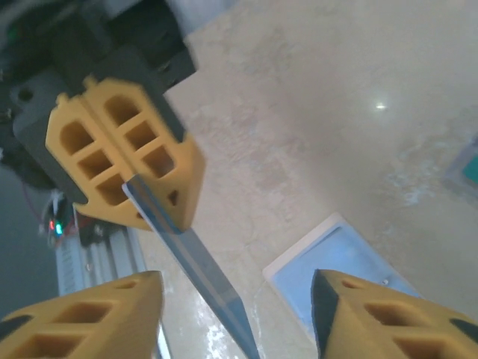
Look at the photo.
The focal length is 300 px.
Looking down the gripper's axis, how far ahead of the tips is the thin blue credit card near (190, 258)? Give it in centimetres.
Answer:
1.7 centimetres
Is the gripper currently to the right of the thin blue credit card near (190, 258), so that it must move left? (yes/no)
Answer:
Yes
